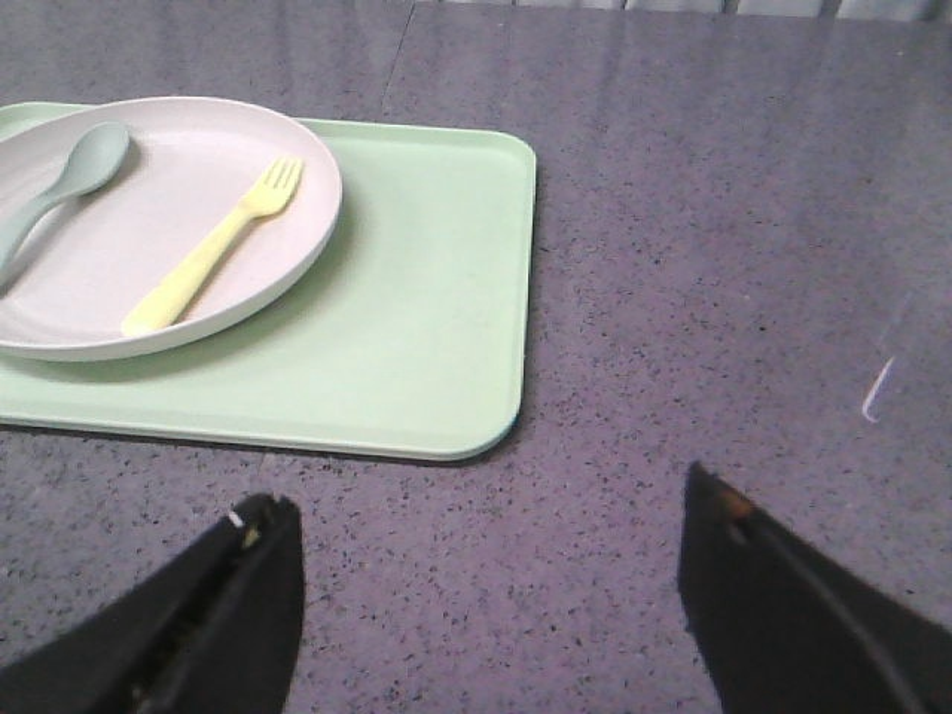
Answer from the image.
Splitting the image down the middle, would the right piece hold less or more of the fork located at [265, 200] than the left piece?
less
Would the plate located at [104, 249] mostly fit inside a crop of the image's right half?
no
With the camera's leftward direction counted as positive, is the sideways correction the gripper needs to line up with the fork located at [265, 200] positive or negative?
positive
